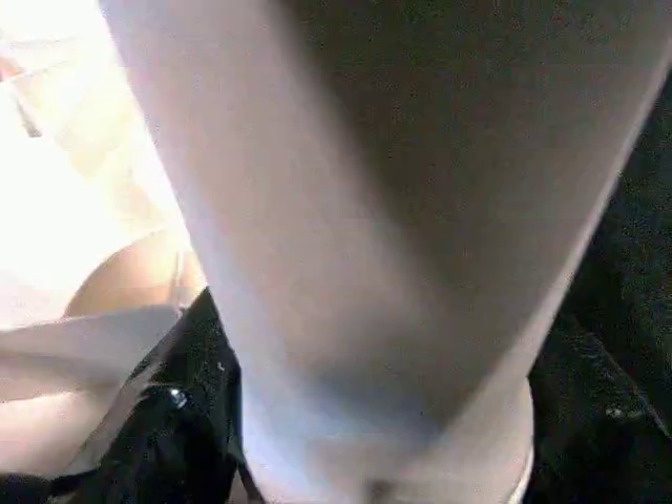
Between the leg at (358, 231) and the spot at pixel (356, 417), the distance is 0.033 meters.
Looking through the camera, the spot at pixel (423, 168) is about 0.044 meters away.
The distance from the spot at pixel (423, 168) to the spot at pixel (184, 391) is 0.048 meters.
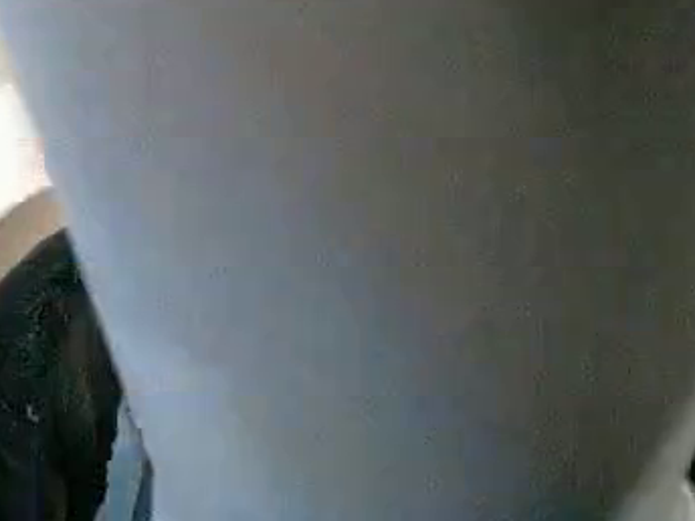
Between the spot at pixel (112, 33) and the leg at (425, 162), the distance is 0.020 meters.
Looking through the camera, the leg at (425, 162) is about 0.048 meters away.
The distance from the spot at pixel (300, 118) to the spot at pixel (352, 402) is 0.023 meters.
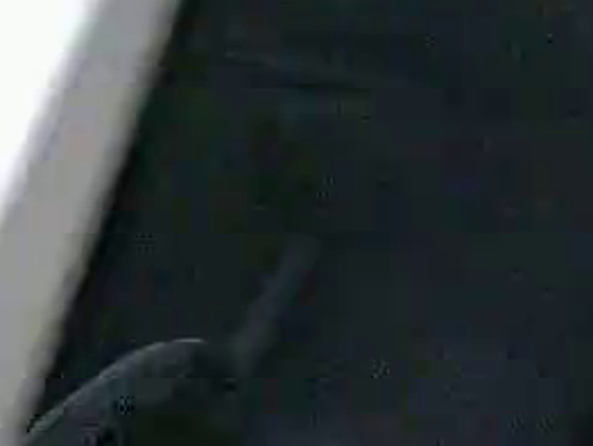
Between the spot at pixel (503, 281) and the spot at pixel (12, 293), the distance is 0.109 meters.
Looking through the camera, the spot at pixel (12, 293) is about 0.210 meters away.
The distance from the spot at pixel (308, 290) to the spot at pixel (449, 302) is 0.033 meters.
